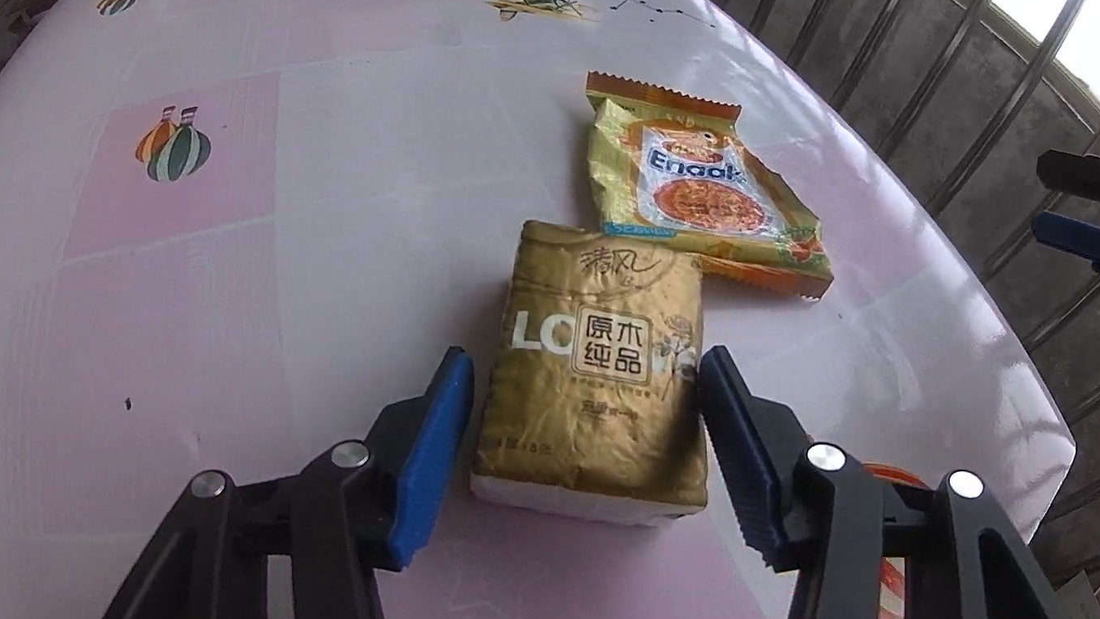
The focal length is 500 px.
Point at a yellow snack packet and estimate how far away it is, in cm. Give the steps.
Position in the image: (671, 170)
Edge pixels: (588, 151), (811, 212)
Size in pixels = √((811 − 588)² + (212 − 151)²) = 231 px
Actual size ≈ 9.1 cm
Distance from the camera = focal length × actual size ÷ size in pixels = 500 × 9.1 ÷ 231 = 19.7 cm
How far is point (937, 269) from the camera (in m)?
0.219
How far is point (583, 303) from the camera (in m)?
0.115
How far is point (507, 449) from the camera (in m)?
0.091
